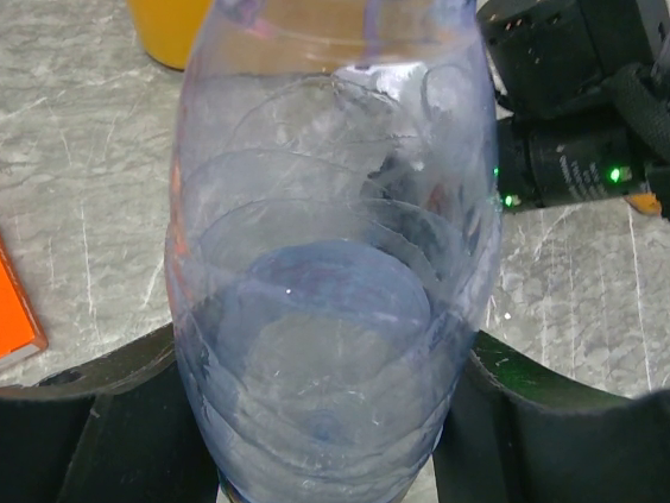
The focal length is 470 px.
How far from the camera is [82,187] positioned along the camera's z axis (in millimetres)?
361

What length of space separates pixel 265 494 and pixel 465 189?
0.786ft

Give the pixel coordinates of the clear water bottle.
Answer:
(329, 250)

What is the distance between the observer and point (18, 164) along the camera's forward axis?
35.7 centimetres

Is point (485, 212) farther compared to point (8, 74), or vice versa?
point (8, 74)

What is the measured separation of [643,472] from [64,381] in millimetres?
77

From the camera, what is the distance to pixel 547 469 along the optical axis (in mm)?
55

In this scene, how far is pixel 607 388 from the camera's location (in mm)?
389

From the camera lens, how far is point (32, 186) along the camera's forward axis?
35.4 centimetres

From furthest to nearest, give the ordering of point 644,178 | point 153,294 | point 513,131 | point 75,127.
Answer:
1. point 75,127
2. point 153,294
3. point 513,131
4. point 644,178

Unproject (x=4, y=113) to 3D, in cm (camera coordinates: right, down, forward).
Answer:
(-26.2, -10.9, 37.1)

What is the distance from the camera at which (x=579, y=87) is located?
208 millimetres

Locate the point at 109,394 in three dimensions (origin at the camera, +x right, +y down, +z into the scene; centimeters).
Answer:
(-3.2, 2.0, 6.8)

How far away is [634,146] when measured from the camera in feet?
0.715

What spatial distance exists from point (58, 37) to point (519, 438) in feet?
1.598

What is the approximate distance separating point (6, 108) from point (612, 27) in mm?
421

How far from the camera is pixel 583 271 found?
43.2 cm

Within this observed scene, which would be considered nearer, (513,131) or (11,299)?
(513,131)
